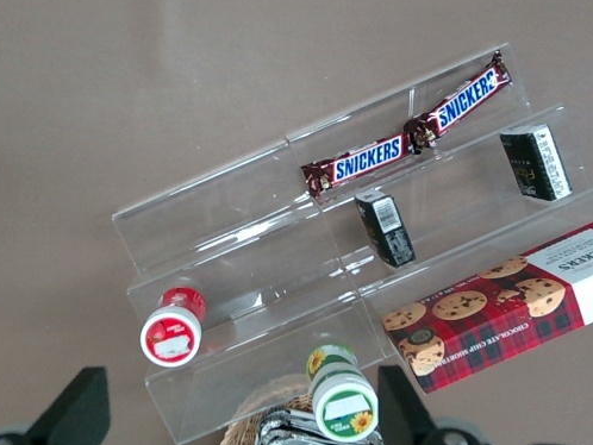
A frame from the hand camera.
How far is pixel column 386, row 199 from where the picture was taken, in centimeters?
46.7 centimeters.
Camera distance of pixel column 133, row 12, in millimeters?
Close to 540 millimeters.
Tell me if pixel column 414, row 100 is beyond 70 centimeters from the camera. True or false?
false
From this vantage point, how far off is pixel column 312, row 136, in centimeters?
The depth is 57.8 centimeters.
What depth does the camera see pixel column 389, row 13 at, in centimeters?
Looks like 56.7 centimeters.
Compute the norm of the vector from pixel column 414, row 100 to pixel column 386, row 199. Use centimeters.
18.3 centimeters
